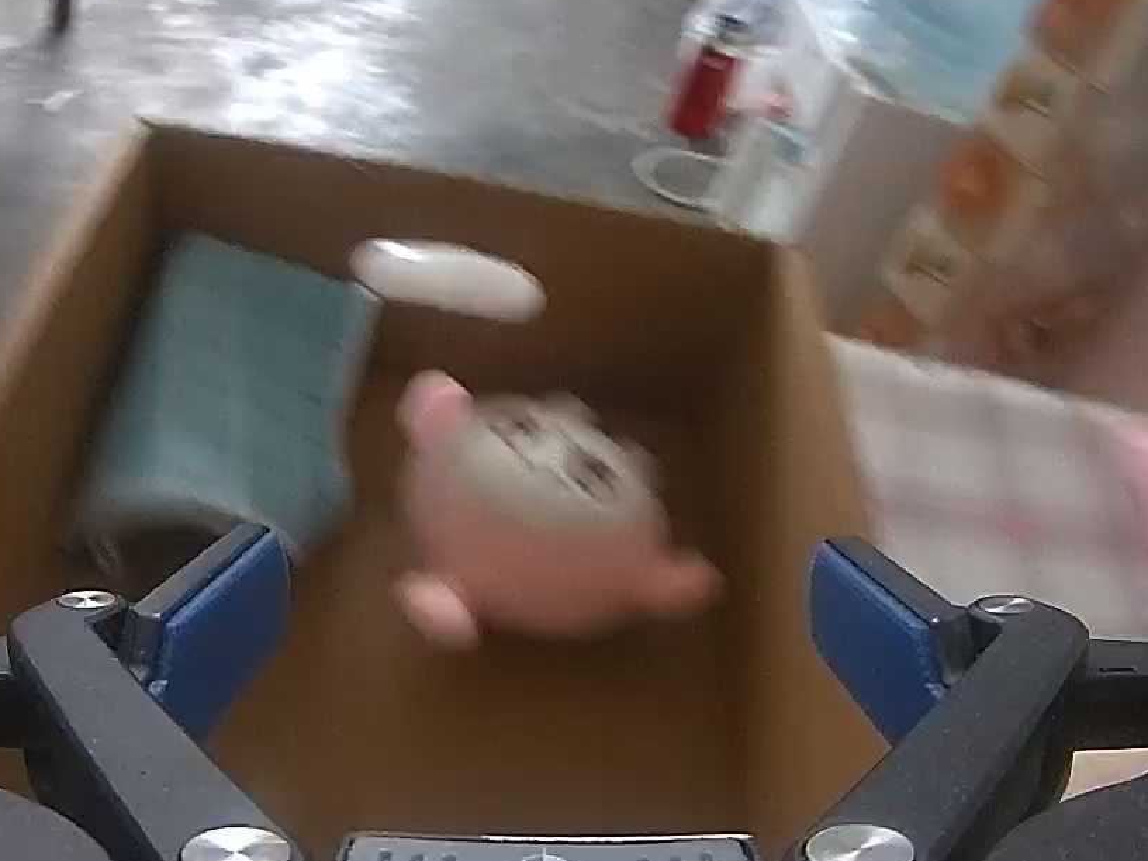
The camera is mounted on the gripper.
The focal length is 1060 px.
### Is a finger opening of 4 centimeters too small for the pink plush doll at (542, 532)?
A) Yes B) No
A

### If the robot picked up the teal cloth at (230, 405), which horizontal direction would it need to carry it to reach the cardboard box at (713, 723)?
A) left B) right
B

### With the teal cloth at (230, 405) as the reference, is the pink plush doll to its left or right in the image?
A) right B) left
A

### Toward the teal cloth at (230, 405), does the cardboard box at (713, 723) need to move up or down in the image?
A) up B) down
A

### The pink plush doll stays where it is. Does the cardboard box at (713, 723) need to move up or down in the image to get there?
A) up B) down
A

